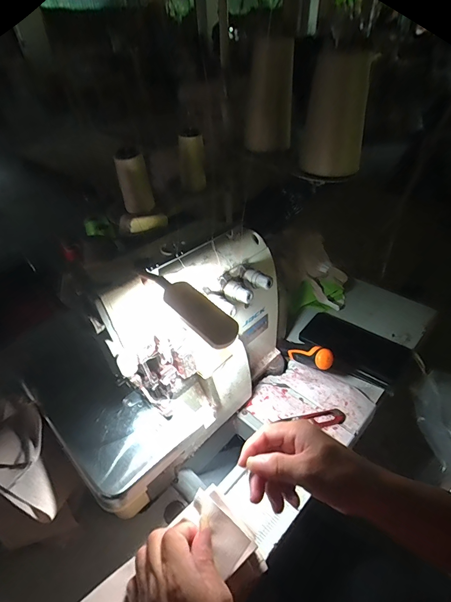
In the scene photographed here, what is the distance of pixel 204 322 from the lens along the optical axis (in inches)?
11.71

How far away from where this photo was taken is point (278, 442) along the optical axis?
0.314 metres

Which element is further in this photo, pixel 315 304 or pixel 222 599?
pixel 315 304

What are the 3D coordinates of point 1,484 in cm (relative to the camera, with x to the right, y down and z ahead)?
(-22.6, 18.5, 34.8)

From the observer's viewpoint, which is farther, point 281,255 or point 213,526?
point 281,255

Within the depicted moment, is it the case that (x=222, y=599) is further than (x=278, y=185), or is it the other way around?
(x=278, y=185)

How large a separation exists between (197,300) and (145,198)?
400 millimetres

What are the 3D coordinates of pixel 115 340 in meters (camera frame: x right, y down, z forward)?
(-0.103, 0.036, 0.322)

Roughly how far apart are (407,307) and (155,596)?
0.590 metres

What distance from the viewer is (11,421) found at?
39.3 cm

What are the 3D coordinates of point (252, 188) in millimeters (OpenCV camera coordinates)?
(58, -239, 734)

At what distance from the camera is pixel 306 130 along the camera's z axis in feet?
1.905

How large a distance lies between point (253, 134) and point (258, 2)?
248 millimetres

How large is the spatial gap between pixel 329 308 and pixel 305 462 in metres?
0.398

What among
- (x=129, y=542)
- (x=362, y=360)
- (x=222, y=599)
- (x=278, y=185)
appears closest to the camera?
(x=222, y=599)

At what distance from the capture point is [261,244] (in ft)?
1.427

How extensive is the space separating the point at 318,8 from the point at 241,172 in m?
0.298

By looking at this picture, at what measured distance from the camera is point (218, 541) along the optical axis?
297mm

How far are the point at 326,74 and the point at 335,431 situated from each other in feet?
1.648

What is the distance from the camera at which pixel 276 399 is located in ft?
1.627

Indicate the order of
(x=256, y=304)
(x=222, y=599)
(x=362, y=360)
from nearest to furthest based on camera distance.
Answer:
(x=222, y=599), (x=256, y=304), (x=362, y=360)

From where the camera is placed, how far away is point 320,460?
0.929 ft

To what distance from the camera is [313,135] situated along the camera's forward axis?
1.883ft
